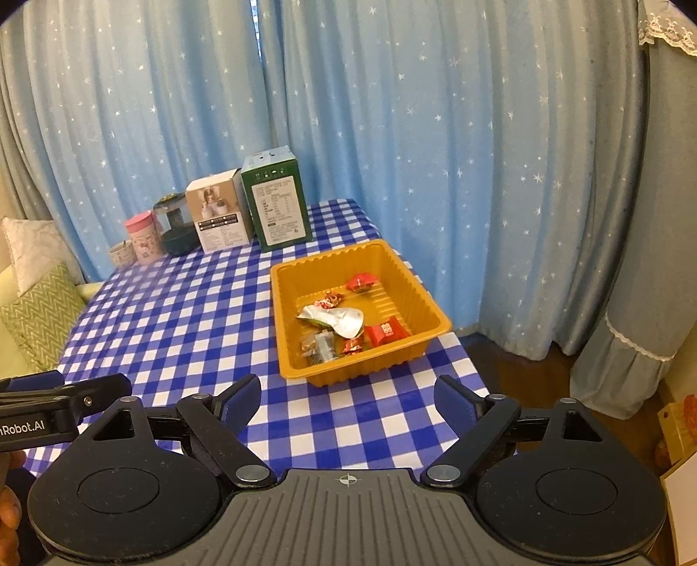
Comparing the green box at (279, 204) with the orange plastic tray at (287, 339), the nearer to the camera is the orange plastic tray.
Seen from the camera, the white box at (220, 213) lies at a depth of 752 millimetres.
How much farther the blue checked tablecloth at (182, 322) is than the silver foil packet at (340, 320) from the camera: 92 millimetres.
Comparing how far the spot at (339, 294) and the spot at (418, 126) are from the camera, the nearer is the spot at (339, 294).
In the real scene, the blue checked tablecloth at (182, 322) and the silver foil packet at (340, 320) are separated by 324 millimetres, point to point.
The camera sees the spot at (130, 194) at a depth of 1030 millimetres.
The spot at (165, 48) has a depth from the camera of 673 millimetres.
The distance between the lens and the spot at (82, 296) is 1174 millimetres.
